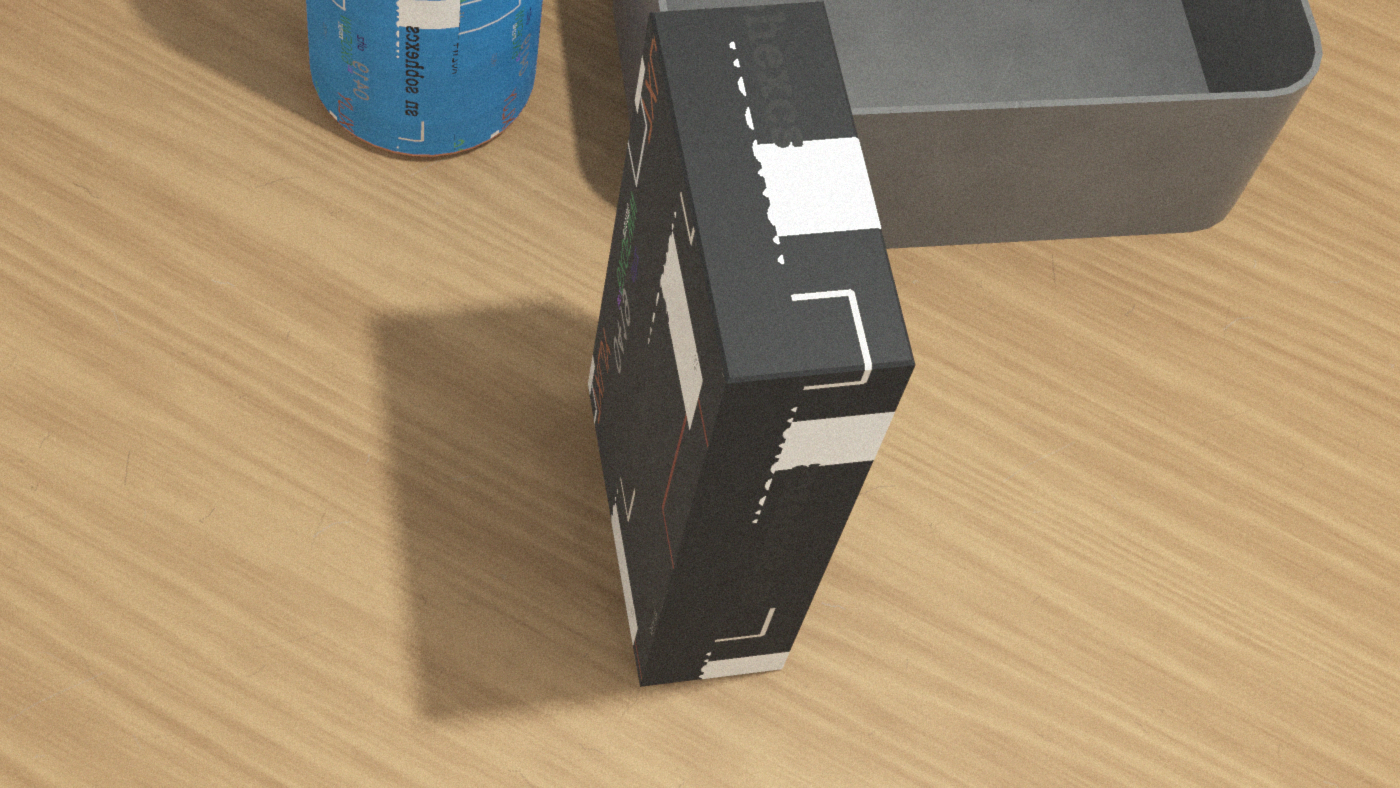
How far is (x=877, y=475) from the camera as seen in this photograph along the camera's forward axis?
59.0cm

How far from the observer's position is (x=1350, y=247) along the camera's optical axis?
2.123 feet

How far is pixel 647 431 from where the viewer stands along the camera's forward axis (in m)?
0.501

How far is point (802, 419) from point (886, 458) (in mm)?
168

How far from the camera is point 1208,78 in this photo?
66.5cm

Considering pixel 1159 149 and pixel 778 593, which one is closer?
pixel 778 593

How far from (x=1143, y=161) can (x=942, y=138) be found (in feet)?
0.212

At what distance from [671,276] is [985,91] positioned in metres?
0.232

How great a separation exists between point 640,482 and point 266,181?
16.5cm

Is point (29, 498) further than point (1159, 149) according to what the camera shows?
No

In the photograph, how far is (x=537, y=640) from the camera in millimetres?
554

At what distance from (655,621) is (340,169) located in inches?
7.11

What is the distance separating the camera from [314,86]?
0.621 metres

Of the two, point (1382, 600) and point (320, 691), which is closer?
point (320, 691)

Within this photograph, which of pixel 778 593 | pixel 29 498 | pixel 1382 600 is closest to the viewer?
pixel 778 593

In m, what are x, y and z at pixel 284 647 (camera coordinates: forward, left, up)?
(0.545, 0.106, -0.065)

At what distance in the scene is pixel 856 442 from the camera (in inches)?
17.40

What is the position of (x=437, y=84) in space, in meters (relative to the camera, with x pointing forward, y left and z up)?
(0.586, 0.072, 0.085)

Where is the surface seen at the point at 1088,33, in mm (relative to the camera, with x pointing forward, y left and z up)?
(670, -122, 113)

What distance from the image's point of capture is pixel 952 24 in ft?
2.181

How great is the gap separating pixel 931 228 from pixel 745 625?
0.151 metres

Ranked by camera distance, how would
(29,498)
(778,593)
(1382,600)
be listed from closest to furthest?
1. (778,593)
2. (29,498)
3. (1382,600)

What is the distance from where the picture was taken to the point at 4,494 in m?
0.555
